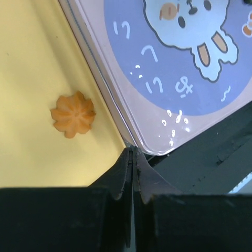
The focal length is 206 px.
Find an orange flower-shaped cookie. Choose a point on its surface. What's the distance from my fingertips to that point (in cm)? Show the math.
Where the fingertips would meet: at (132, 152), depth ~ 14.9 cm
Orange flower-shaped cookie: at (72, 113), depth ~ 19.6 cm
Ahead = object depth - fingertip depth = 19.6 - 14.9 = 4.7 cm
Right of the fingertips ~ -5.8 cm
Down from the fingertips ~ -3.1 cm
Total distance = sqrt(ahead**2 + right**2 + down**2) = sqrt(4.7**2 + (-5.8)**2 + (-3.1)**2) = 8.1 cm
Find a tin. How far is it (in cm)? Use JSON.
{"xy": [192, 63], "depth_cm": 18.0}
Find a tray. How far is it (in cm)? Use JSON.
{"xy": [8, 69], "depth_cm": 17.7}
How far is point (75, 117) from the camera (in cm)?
19.8
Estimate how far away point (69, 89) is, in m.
0.20
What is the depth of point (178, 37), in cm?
17.4
